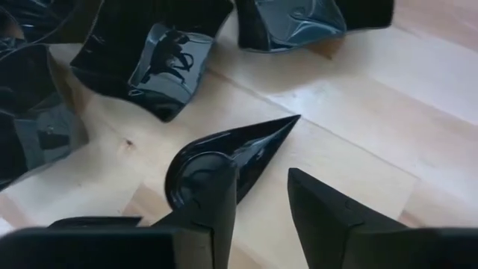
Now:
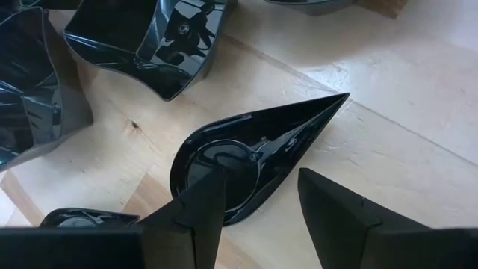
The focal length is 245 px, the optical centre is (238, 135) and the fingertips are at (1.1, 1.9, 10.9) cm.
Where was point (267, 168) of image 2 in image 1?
[244, 172]
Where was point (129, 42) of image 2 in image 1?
[123, 72]
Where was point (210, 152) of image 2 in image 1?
[198, 161]
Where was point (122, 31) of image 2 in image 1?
[117, 63]
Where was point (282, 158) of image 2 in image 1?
[254, 164]
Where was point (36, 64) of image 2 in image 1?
[32, 91]
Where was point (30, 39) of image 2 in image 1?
[31, 70]
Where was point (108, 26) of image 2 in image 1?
[106, 60]
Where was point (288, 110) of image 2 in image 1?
[258, 127]
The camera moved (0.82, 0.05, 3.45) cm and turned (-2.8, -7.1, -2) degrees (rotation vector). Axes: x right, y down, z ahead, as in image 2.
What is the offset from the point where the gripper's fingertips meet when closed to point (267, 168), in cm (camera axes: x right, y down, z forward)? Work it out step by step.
Match in image 1: (244, 172)
Lens distortion: small
With the camera's turn undone = (244, 172) rotated by (2.8, 7.1, 2) degrees = (273, 161)
Parallax in y = 161 - 168 = -7 px, too small to triangulate
Estimated depth ≈ 11.7 cm
Right of the camera = (x - centre x) × depth / focal length = (267 - 238) × 11.7 / 245 = 1.4 cm
Down from the camera = (y - centre y) × depth / focal length = (168 - 135) × 11.7 / 245 = 1.6 cm
Offset = (right, down, depth) - fingertips = (1.4, 1.6, 11.7) - (1.1, 1.9, 10.9) = (0.3, -0.3, 0.8) cm
If I closed now, would that point be between the fingertips? maybe
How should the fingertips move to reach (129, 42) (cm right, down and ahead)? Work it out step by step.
Match in image 1: (123, 72)
Lens distortion: small
With the camera's turn undone = (123, 72) rotated by (2.8, 7.1, 2) degrees = (159, 59)
Parallax in x = 159 - 129 = 30 px
Pixels from centre = 159 - 238 = -79 px
Depth = (focal length × move right - pixels from centre × move ahead) / parallax = (245 × 0.82 - (-79) × 3.45) / 30 = (200.9 - (-272.55)) / 30 = 473.45 / 30 = 15.8 cm
Right of the camera = (x - centre x) × depth / focal length = (129 - 238) × 15.8 / 245 = -7.0 cm
Down from the camera = (y - centre y) × depth / focal length = (42 - 135) × 15.8 / 245 = -6.0 cm
Offset = (right, down, depth) - fingertips = (-7.0, -6.0, 15.8) - (1.1, 1.9, 10.9) = (-8.1, -7.9, 4.9) cm
If I closed now, would that point be between the fingertips? no
